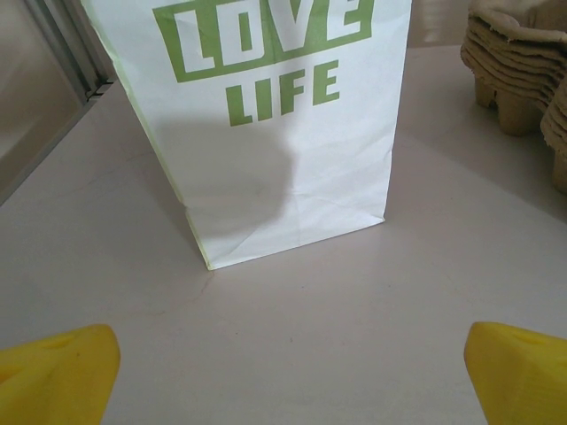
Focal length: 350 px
From where this photo was taken, how far away is the spot at (30, 60)? A rough figure will do.
Answer:
0.38m or so.
Please tell me the depth of the spot at (330, 336) as seen from the camera. A rough figure will do.
Answer:
The depth is 0.17m.
What is the Euclidean distance between the spot at (30, 60) and the spot at (77, 275)? A rough figure will do.
Answer:
Around 0.31m, point to point.
How far from the camera would you say the spot at (137, 25) is? A rough figure will do.
Answer:
The depth is 0.11m.
How far off is the spot at (192, 342) from the spot at (137, 25)? A rough figure will do.
Answer:
About 0.14m apart.
So how far is the spot at (330, 336) from the spot at (275, 304)? A rough figure will do.
Answer:
It comes to 0.03m.
How far is the spot at (192, 342) from me, looking through this camera? A rough figure will do.
Answer:
Approximately 0.17m.
